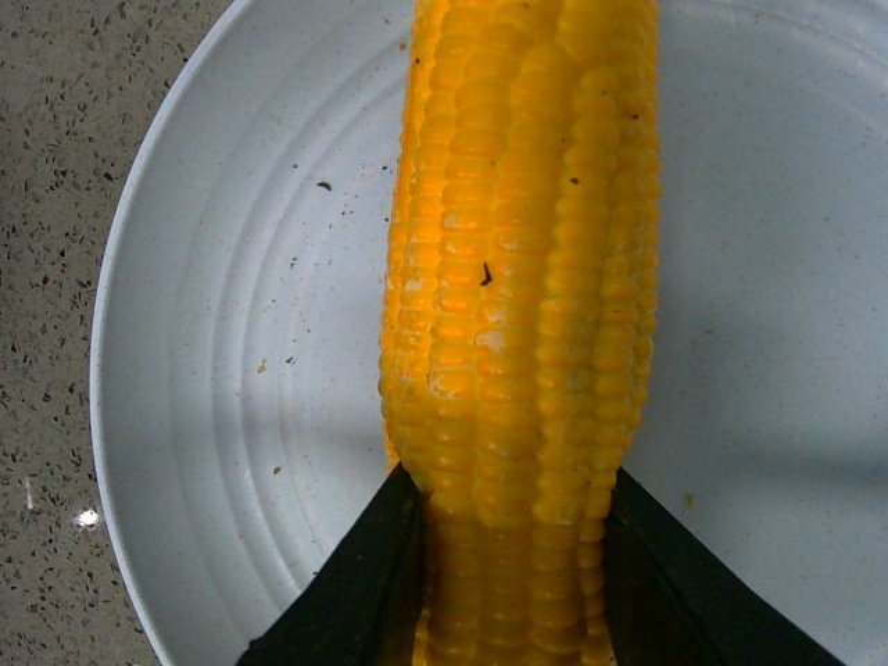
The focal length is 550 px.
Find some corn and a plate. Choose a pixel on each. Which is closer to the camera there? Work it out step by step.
Corn: at (522, 280), depth: about 7.7 cm
Plate: at (239, 443), depth: about 13.4 cm
Depths: 7.7 < 13.4
Closer: corn
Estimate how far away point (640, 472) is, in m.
0.124
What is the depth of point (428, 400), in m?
0.080
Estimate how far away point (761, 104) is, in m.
0.114
